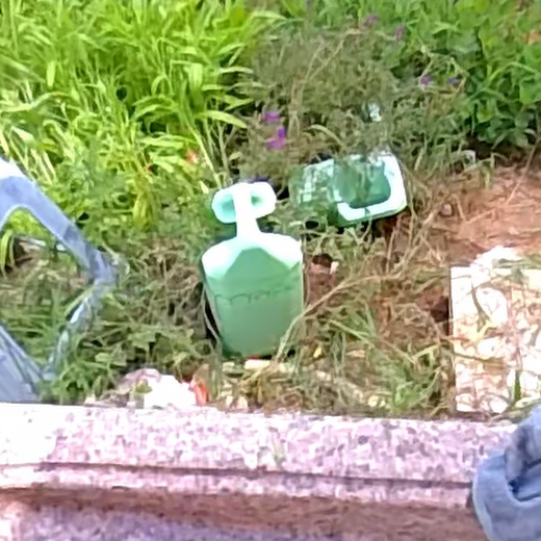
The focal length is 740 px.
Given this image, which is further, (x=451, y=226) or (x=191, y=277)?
(x=451, y=226)

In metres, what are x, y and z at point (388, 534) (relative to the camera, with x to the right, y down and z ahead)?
(0.075, 0.167, 0.466)

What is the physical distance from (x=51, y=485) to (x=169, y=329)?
86.5 centimetres

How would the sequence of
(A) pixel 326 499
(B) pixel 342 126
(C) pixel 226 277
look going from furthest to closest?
(B) pixel 342 126 → (C) pixel 226 277 → (A) pixel 326 499

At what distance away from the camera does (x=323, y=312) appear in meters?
1.345

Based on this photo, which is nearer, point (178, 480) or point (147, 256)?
point (178, 480)

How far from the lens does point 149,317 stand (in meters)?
1.326

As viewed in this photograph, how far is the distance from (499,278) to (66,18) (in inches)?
42.65

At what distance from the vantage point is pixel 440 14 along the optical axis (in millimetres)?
1552

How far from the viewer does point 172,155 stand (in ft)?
4.689

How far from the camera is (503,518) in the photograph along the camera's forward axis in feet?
1.321

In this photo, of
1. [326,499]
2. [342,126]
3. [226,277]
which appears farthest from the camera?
[342,126]

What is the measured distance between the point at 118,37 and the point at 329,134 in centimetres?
49.7

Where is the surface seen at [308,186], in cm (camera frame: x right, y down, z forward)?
(7.4, -16.0, 141.5)

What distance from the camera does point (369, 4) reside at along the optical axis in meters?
1.571

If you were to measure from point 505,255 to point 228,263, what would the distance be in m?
0.531

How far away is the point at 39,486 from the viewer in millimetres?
456

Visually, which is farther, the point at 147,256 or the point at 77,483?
the point at 147,256

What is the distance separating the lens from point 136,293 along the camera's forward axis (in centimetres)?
134.1

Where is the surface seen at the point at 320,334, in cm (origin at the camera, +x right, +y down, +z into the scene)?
(9.4, 11.7, 135.2)

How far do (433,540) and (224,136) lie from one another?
1.198 m

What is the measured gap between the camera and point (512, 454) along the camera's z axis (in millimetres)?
405

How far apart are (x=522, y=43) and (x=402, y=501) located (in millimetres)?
1364
